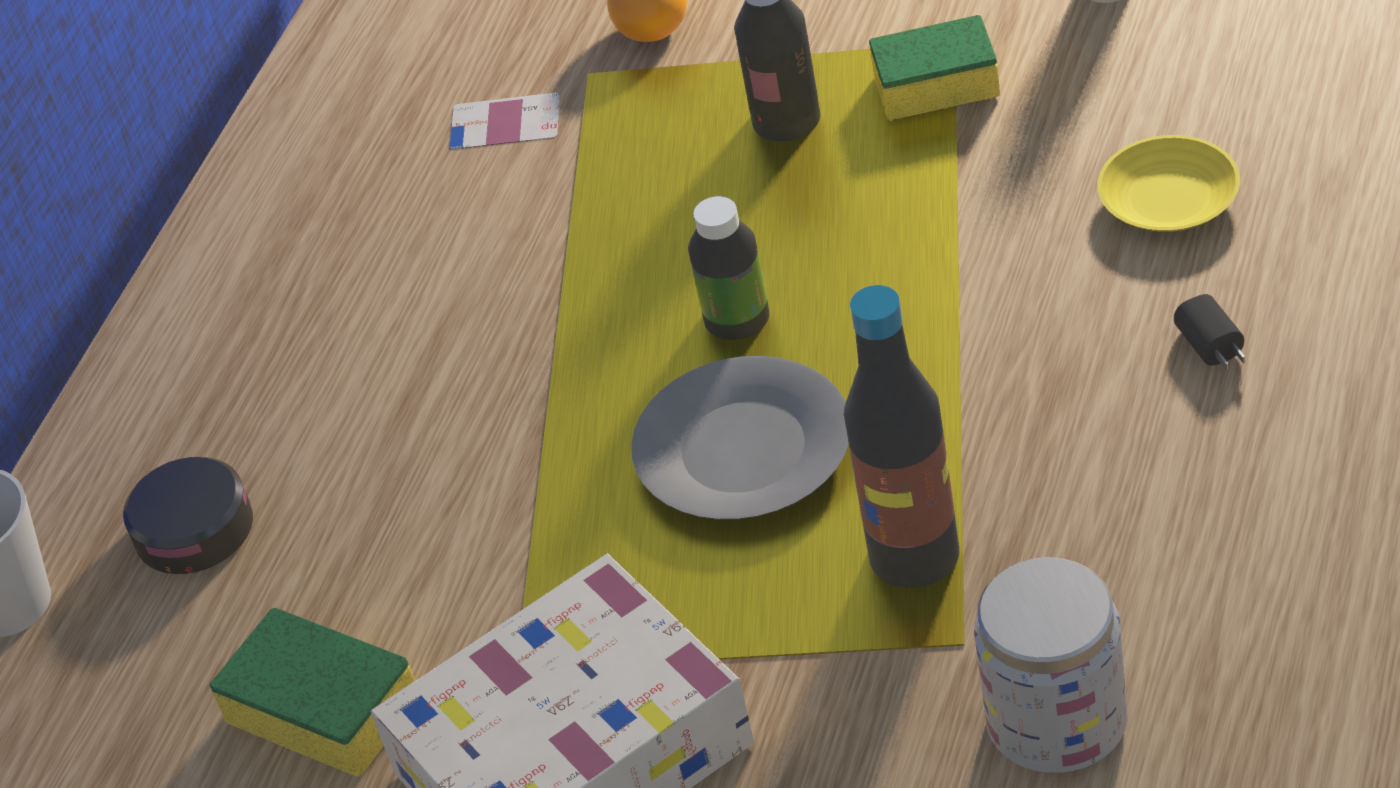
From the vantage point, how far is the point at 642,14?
2272mm

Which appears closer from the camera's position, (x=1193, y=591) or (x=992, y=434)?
(x=1193, y=591)

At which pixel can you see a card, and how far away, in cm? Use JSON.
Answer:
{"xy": [505, 120], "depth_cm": 227.1}

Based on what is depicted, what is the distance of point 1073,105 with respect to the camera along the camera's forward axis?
217.9 centimetres

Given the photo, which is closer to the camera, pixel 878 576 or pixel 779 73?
pixel 878 576

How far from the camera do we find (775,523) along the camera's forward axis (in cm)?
193.0

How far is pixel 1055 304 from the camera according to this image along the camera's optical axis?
2.035m

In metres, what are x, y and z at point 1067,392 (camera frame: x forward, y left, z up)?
(1.974, -0.252, 0.001)

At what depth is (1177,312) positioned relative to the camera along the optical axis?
198.1cm

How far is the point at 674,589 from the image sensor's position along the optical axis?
1903 mm

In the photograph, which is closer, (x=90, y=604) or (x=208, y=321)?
(x=90, y=604)

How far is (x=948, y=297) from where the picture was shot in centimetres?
205.4

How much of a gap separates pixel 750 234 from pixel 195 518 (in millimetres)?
431

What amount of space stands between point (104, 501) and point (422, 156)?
15.54 inches

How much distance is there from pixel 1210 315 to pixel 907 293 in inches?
8.77

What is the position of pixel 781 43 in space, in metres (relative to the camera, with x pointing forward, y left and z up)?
(2.134, -0.060, 0.260)

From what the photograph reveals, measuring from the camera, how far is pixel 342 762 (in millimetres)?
1831

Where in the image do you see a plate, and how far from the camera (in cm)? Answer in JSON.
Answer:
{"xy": [740, 437], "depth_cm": 198.4}

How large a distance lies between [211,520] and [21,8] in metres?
0.526
